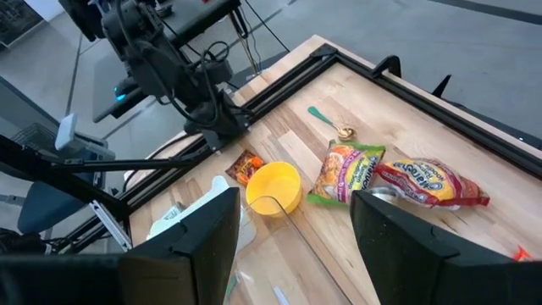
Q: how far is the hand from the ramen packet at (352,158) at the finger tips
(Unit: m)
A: 0.443 metres in a straight line.
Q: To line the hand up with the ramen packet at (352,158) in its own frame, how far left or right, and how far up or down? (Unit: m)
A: You'd move 0.145 metres to the right and 0.137 metres down.
